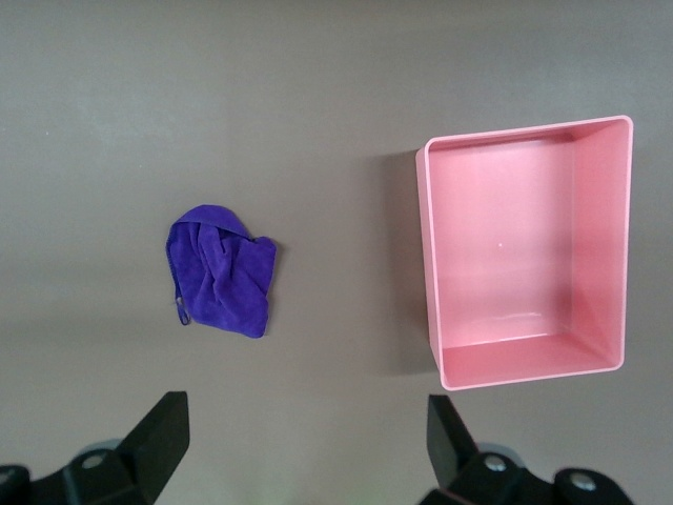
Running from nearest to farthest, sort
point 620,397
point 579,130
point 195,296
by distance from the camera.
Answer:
1. point 579,130
2. point 195,296
3. point 620,397

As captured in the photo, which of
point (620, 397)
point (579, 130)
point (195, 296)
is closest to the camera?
point (579, 130)

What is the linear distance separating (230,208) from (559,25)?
19.70 inches

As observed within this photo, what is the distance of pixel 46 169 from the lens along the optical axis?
21.83 inches

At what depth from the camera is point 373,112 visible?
0.55 metres

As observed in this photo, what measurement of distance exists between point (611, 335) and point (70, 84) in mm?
786

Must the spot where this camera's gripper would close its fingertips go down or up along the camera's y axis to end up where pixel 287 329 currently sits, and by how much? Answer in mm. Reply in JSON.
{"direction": "down", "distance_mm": 54}

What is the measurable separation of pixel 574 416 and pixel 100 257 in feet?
2.54

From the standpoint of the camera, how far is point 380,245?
58.6 centimetres

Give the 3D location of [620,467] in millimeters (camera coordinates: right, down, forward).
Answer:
(471, 357, 674)

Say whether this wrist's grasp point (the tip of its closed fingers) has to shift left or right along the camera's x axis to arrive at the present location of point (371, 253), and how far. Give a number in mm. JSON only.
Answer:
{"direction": "right", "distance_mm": 58}

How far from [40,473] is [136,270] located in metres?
0.39

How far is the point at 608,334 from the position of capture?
0.54 m

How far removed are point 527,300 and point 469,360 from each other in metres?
0.13

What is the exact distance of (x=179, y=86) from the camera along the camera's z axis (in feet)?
1.75

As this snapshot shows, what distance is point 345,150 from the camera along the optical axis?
55.6 cm

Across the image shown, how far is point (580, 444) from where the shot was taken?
66.4 cm

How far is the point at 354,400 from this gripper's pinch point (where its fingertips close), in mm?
507

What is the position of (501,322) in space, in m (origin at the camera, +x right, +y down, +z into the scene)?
(0.244, 0.103, 0.611)

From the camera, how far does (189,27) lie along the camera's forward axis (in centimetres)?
51.8

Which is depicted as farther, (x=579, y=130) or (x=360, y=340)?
(x=360, y=340)

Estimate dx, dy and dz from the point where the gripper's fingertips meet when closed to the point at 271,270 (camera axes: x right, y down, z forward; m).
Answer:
(-0.084, -0.036, 0.411)

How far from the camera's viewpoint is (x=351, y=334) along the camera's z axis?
0.62 metres

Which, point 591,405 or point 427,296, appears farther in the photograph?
point 591,405

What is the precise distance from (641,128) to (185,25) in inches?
24.67

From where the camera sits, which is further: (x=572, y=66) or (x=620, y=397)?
(x=620, y=397)

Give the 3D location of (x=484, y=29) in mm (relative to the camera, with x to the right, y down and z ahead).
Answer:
(189, -292, 524)
